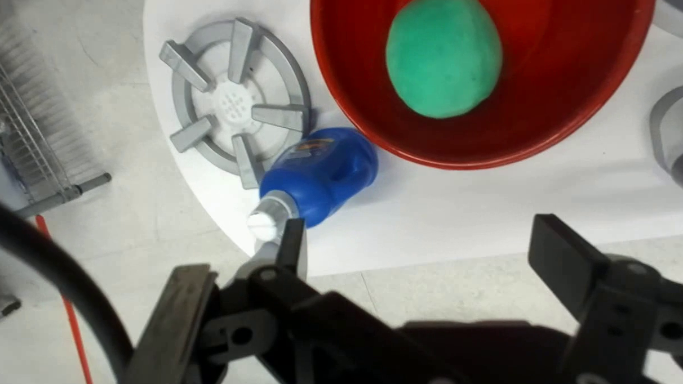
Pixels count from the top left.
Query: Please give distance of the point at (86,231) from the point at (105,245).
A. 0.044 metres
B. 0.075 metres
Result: B
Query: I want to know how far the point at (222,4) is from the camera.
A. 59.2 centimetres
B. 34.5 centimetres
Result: B
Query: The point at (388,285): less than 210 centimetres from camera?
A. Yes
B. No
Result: A
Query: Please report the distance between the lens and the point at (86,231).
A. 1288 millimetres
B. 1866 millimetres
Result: A
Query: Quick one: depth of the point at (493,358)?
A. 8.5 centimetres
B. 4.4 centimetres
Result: A
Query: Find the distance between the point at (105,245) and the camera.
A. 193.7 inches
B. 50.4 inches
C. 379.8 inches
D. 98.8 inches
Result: B
